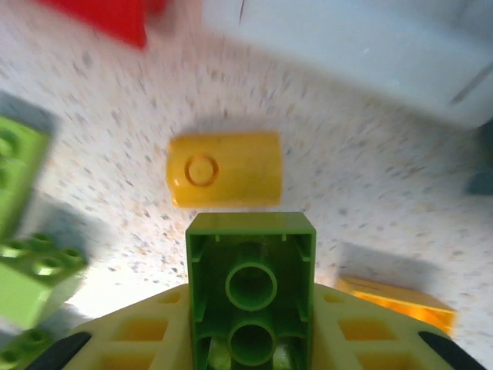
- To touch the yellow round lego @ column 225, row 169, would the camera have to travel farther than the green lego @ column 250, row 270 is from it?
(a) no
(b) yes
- b
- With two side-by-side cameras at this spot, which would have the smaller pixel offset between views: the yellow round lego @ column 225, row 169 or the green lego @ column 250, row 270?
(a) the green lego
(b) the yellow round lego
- b
